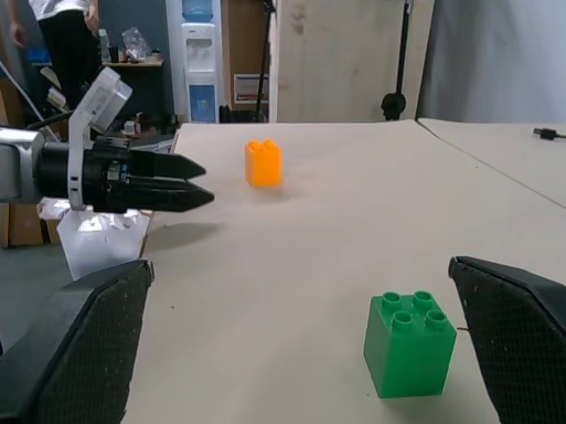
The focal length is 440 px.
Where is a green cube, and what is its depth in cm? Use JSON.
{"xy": [410, 345], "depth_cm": 19.5}
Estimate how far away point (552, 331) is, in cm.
6.7
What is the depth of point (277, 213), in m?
0.404
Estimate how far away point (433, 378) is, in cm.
20.6
